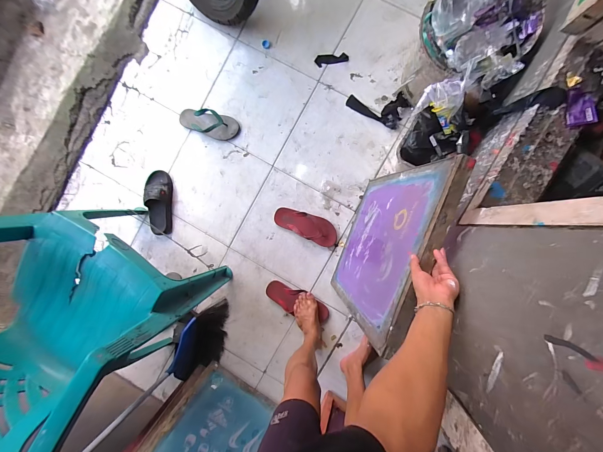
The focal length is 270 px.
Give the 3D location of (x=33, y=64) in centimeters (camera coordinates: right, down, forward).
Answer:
(-111.5, -67.5, 112.8)

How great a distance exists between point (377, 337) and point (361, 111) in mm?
837

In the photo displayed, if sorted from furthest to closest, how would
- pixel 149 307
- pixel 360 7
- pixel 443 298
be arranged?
1. pixel 360 7
2. pixel 149 307
3. pixel 443 298

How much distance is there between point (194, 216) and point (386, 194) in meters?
0.792

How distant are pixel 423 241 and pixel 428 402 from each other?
1.053ft

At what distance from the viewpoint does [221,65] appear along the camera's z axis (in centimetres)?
109.7

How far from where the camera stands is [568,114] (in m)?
0.567

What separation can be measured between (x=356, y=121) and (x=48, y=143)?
1.249 m

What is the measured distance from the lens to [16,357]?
78.3 cm

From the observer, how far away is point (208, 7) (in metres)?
1.038

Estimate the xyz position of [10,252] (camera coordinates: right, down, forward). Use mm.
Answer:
(-1221, 111, 1135)

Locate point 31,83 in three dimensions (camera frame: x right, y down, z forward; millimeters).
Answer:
(-1123, -592, 1126)

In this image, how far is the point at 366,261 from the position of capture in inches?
32.57

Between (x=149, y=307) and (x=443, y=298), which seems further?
(x=149, y=307)

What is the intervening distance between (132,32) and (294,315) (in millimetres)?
1307

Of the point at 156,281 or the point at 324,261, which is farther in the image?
the point at 324,261

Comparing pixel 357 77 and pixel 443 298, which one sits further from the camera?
pixel 357 77

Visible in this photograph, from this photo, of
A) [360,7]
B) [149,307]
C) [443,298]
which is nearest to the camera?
[443,298]

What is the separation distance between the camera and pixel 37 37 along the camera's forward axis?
1.108 metres

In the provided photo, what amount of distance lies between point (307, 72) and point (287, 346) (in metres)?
1.117

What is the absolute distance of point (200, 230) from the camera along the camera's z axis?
3.796 ft

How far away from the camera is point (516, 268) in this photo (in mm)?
405

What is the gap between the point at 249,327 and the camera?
3.748 ft
